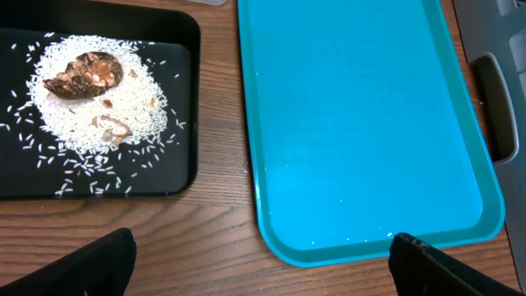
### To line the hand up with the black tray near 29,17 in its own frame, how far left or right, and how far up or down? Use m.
The gripper should go 0.22 m to the left and 0.07 m up.

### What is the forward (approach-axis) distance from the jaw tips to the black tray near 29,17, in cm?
Still 21 cm.

